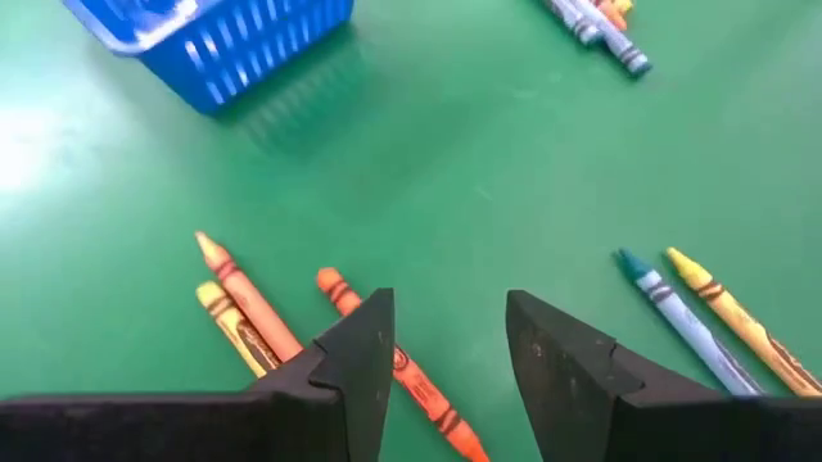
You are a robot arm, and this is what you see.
- Tool tip moves 50 millimetres along its heading. Still short of the yellow crayon at pixel column 240, row 333 afterwards? (Y/N)
- N
- Is the orange crayon at pixel column 275, row 333 less than 100 millimetres away from the gripper tips or not? (Y/N)
- Y
- How far is the blue crayon at pixel column 735, row 377 beyond where the jaws currently end, along the gripper axis? In mm, please. Reply in plain English.
- Measured along the approach axis, the fingertips are short of the blue crayon at pixel column 735, row 377 by 29 millimetres.
- gripper has to go left to reach the blue crayon at pixel column 735, row 377? (Y/N)
- N
- How much do I need to move up or down, in my own frame, to center the gripper on the blue crayon at pixel column 735, row 377? In mm, please. Reply in plain English.
- In the eye-in-hand camera, the up/down gap between the gripper's aim and the blue crayon at pixel column 735, row 377 is 46 millimetres down.
- Can you confirm the jaws are lined up with the yellow crayon at pixel column 240, row 333 to within 40 millimetres? (Y/N)
- N
